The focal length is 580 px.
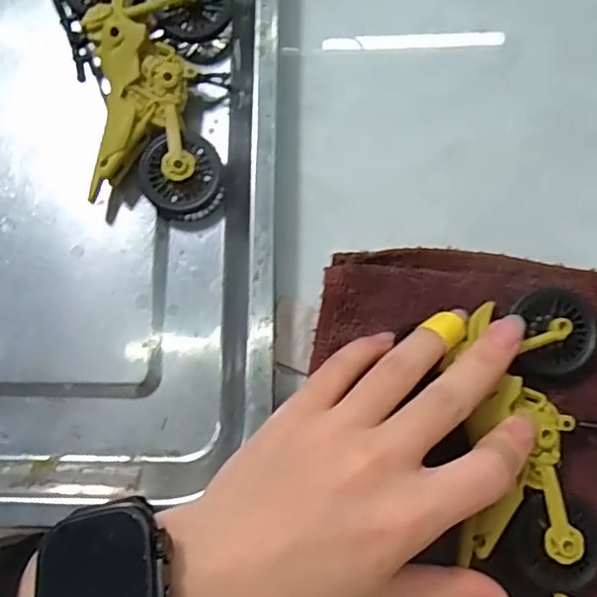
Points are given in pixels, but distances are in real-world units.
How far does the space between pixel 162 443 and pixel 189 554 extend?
6.6 centimetres

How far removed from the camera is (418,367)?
22.5 cm

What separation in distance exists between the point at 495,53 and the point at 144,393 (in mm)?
234

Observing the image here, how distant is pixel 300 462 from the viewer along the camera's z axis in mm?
207

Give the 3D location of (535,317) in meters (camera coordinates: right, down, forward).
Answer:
(0.103, 0.008, 0.255)

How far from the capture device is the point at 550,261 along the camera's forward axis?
10.52 inches

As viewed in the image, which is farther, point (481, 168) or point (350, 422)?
point (481, 168)

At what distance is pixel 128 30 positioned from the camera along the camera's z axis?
10.07 inches

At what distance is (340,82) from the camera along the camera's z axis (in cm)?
28.2

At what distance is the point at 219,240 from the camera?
27.0 cm

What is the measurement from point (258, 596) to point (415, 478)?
6.5 centimetres

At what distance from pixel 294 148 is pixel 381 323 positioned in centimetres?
9.5

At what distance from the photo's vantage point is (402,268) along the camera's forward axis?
25.6 cm

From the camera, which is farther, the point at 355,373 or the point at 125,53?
the point at 125,53

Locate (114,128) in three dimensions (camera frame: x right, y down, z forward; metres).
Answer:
(-0.083, -0.077, 0.258)

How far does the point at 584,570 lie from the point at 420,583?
0.224ft

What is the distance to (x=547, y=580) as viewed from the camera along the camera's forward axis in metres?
0.23

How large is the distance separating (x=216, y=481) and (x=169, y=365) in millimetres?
61

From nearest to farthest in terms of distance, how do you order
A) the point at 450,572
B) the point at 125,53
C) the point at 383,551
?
the point at 383,551
the point at 450,572
the point at 125,53

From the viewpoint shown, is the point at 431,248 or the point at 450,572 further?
the point at 431,248

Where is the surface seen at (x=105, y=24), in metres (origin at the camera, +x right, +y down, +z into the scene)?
(-0.088, -0.125, 0.257)

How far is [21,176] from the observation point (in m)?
0.28

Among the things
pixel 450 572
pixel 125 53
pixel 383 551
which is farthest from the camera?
pixel 125 53
